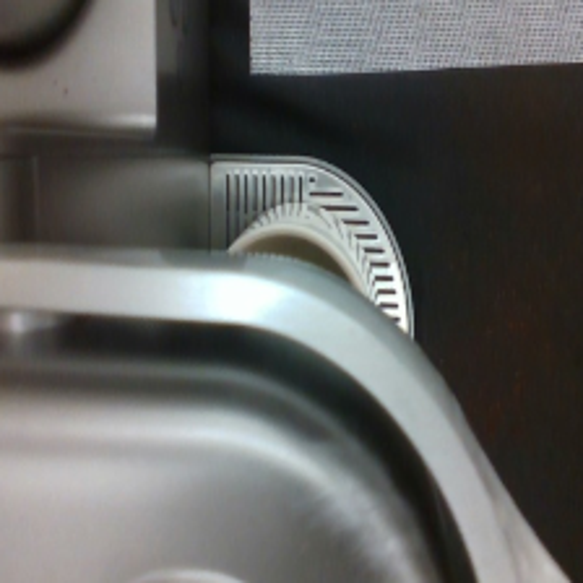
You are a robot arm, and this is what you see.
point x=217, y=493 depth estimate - 114 mm.
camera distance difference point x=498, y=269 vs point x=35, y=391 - 290 mm.
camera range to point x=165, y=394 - 120 mm.
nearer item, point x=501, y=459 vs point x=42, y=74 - Point x=42, y=74.
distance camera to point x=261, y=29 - 406 mm.
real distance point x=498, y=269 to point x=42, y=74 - 277 mm.
